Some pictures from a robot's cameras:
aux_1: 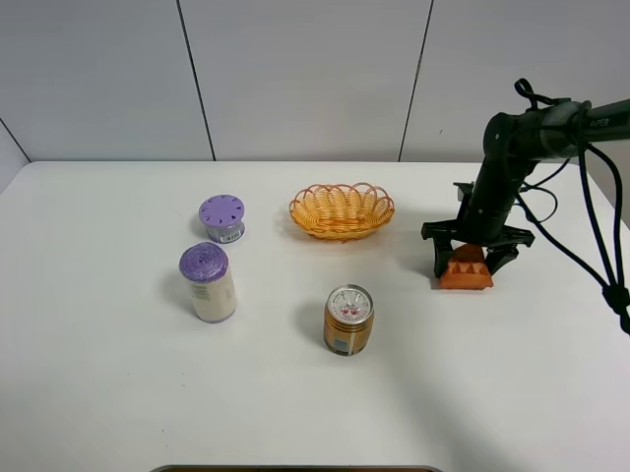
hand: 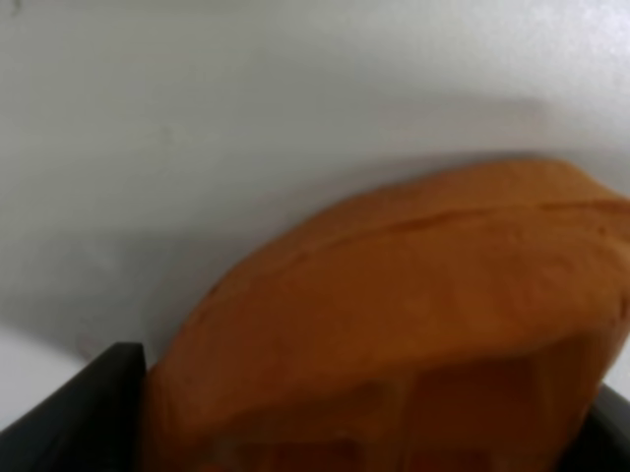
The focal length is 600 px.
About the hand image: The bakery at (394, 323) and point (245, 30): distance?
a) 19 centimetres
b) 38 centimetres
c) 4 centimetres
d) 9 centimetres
c
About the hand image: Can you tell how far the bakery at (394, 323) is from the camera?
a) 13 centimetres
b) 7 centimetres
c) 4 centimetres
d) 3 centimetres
b
